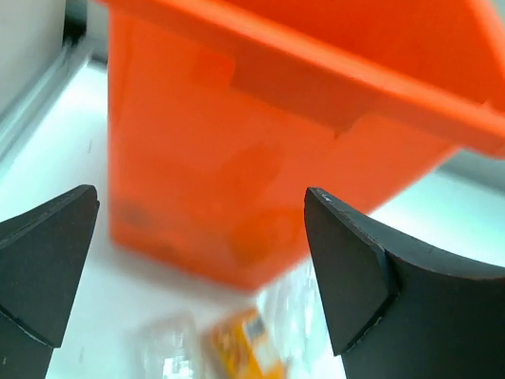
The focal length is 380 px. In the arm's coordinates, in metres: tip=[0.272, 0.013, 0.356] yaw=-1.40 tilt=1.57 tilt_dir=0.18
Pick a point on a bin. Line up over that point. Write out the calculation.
Bin: at (290, 56)
Going straight down, the gripper lands at: (114, 361)
Gap right in the image ≈ 0.043 m
Gap up in the image ≈ 0.084 m
Image right, in the arm's axes = (cos(yaw), sin(yaw)) = (cos(-1.40), sin(-1.40)) = (0.170, -0.985)
Image up, in the arm's axes = (-sin(yaw), cos(yaw)) = (0.985, 0.170)
Move = gap right · image right + gap up · image up = 0.043 · (0.170, -0.985) + 0.084 · (0.985, 0.170) = (0.090, -0.028) m
Goal = tip + move = (0.272, 0.013) + (0.090, -0.028) = (0.362, -0.015) m
Distance to move = √(0.090² + (-0.028)²) = 0.094 m
Lined up before the move (within 0.02 m)? 0.094 ≥ 0.02, so no
